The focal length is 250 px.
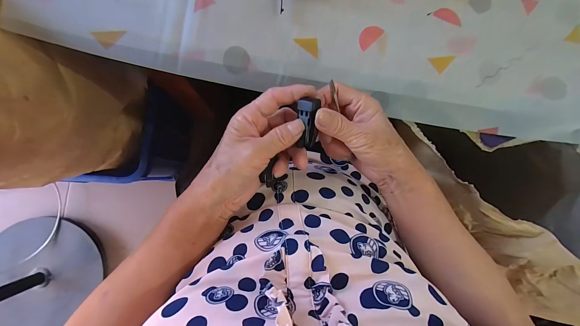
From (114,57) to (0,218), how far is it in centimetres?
96.3

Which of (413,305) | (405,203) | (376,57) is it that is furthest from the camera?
(376,57)

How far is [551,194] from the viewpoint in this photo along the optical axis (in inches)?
17.26

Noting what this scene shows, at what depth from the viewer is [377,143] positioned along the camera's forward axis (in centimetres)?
24.2

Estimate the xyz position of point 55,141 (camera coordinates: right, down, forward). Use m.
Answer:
(-0.292, -0.027, 0.311)

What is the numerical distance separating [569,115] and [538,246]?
17.6 cm

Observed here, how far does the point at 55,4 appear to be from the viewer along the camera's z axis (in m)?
0.27

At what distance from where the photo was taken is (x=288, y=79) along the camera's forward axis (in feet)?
1.00

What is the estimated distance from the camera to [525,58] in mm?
331

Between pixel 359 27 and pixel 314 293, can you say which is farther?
pixel 359 27

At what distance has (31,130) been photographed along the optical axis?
27.5 centimetres

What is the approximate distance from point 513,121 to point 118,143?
26.67 inches

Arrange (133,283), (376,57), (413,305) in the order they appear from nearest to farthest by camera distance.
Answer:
(413,305) < (133,283) < (376,57)

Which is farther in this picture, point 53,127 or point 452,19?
point 452,19

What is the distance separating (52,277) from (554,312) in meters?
1.18

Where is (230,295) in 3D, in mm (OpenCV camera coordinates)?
(-47, 105, 197)

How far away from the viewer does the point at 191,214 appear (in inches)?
8.96

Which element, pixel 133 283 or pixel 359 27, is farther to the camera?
pixel 359 27

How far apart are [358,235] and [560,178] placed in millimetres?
424

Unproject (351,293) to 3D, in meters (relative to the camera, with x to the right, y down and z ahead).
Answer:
(0.050, 0.106, 0.203)

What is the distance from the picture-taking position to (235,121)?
0.23 m

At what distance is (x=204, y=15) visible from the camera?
0.29 m

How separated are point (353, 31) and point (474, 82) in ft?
0.57
